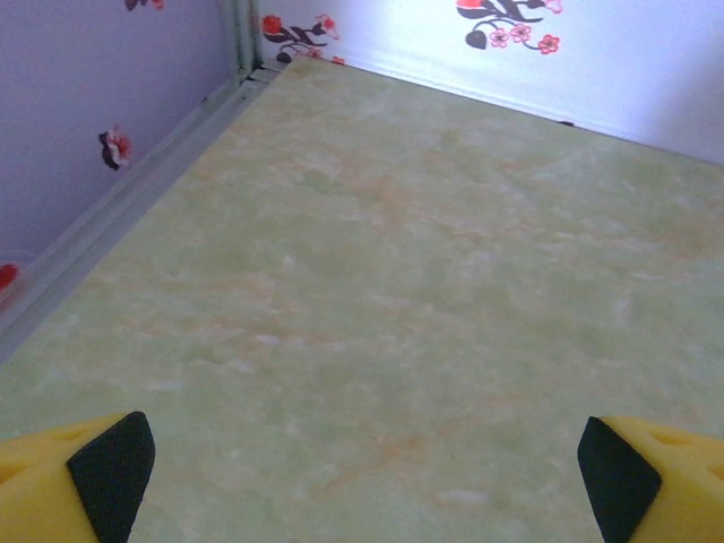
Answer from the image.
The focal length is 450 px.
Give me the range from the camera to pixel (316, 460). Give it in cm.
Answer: Close to 26.3 cm.
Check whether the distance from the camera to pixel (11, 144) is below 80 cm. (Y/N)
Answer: Y
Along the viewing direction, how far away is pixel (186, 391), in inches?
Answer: Maybe 11.1 in.
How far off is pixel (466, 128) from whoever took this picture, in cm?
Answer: 48.9 cm, roughly.
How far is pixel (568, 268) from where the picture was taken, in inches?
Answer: 14.8 in from the camera.
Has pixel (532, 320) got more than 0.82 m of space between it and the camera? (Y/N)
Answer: N
